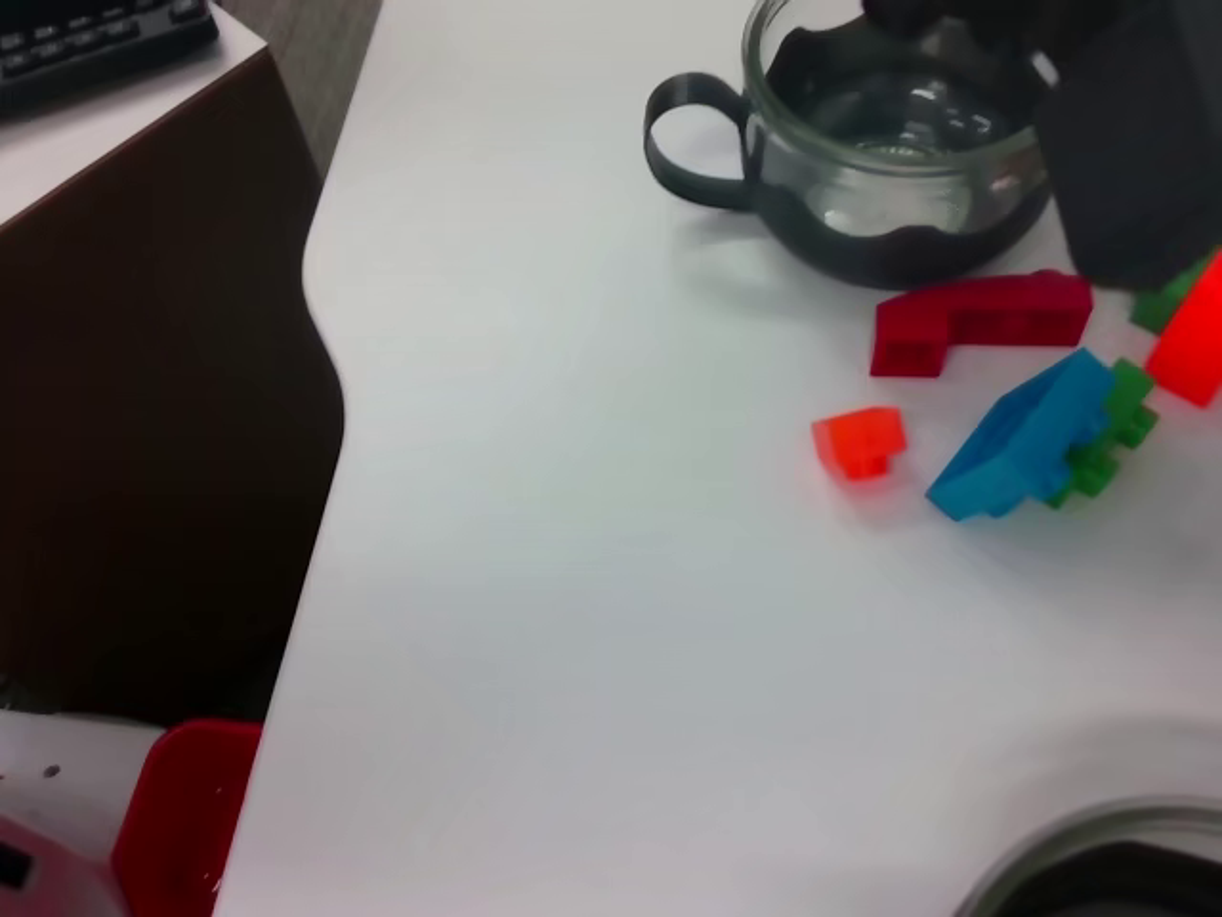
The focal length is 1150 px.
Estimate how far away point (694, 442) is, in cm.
26.4
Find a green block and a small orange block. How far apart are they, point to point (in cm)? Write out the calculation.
Green block: at (1093, 463), depth: about 24.1 cm
Small orange block: at (854, 444), depth: about 24.4 cm
Gap across the image: about 4.8 cm
Depth gap = 24.4 - 24.1 = 0.3 cm
Distance = sqrt(gap across the image^2 + depth gap^2) = sqrt(4.8^2 + 0.3^2) = 4.8 cm
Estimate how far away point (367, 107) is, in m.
0.33
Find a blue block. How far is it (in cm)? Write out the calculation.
Position in the image: (1012, 459)
Opposite edges: (976, 515), (1096, 359)
Size in pixels = sqrt((1096 - 976)^2 + (515 - 359)^2) = 197 px
True size: about 3.8 cm
Distance = focal length * true size / size in pixels = 1150 * 3.8 / 197 = 22.2 cm
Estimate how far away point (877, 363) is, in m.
0.26
